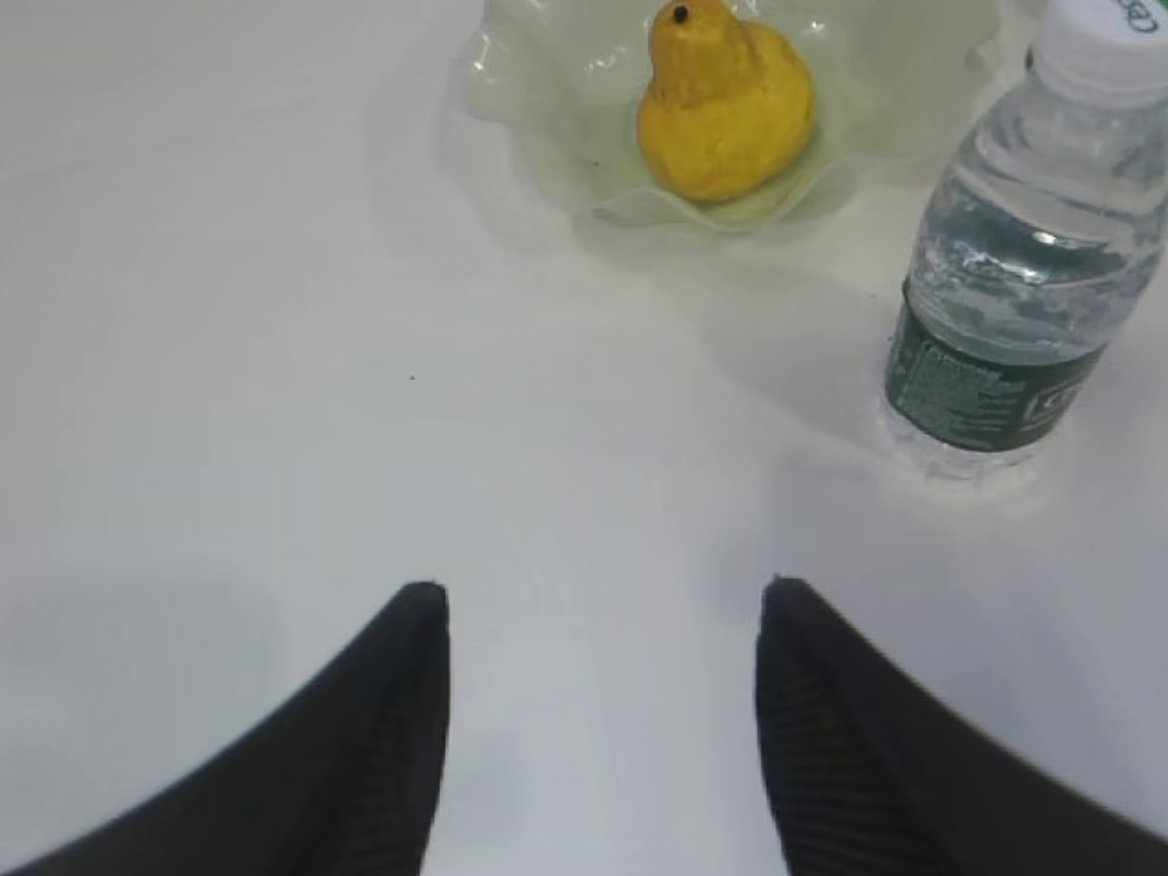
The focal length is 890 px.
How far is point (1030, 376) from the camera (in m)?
0.257
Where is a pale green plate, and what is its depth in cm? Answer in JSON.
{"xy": [557, 68], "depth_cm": 43.1}
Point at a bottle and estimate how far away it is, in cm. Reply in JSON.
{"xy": [1041, 241], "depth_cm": 22.2}
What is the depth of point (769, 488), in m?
0.333
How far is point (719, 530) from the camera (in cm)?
32.8
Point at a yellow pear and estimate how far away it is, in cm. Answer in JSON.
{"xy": [727, 104], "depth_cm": 35.3}
